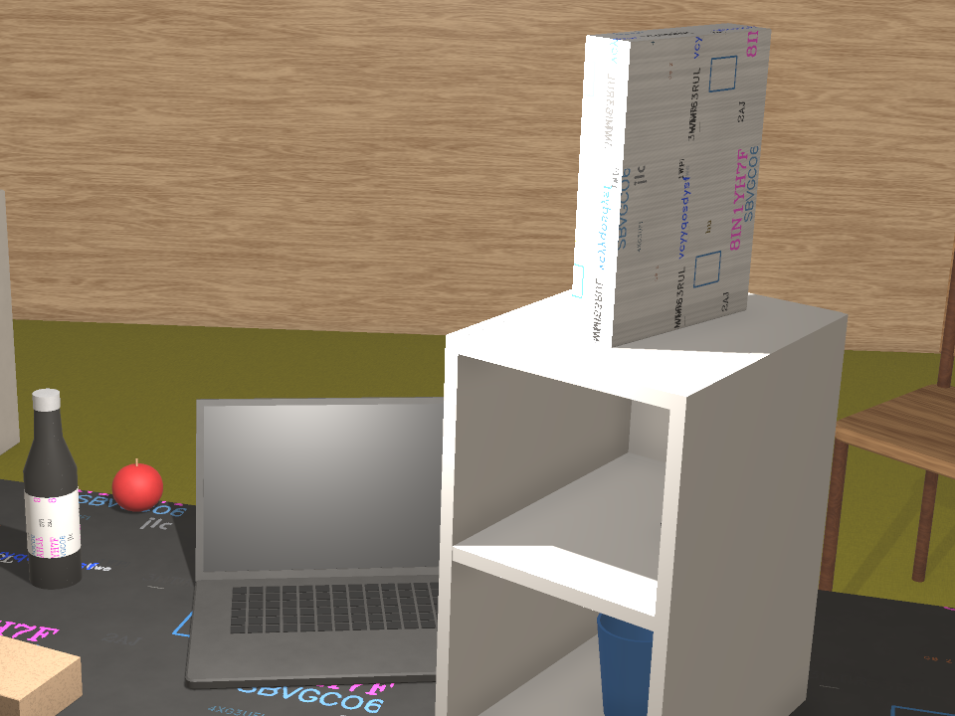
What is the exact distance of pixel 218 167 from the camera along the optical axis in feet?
16.576

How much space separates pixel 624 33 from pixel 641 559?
0.477 m

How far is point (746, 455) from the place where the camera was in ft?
4.655

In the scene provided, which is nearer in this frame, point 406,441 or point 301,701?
point 301,701

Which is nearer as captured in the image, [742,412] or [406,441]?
[742,412]

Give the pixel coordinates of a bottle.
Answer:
[51,500]

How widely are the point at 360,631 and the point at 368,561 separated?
14.8 centimetres

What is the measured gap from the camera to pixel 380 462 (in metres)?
1.917

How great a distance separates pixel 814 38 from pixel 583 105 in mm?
3712

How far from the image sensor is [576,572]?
4.749 ft

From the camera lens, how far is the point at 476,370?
4.792 ft

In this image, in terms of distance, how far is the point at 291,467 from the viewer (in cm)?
190.3

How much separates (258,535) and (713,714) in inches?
24.93

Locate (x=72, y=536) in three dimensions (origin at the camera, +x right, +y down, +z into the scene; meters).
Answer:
(-0.468, 0.206, 1.849)

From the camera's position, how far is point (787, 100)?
195.09 inches

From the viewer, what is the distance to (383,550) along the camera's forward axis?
1.896 m

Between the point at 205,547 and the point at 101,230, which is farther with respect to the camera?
the point at 101,230

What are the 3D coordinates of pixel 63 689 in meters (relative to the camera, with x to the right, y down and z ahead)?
(-0.414, 0.331, 1.599)
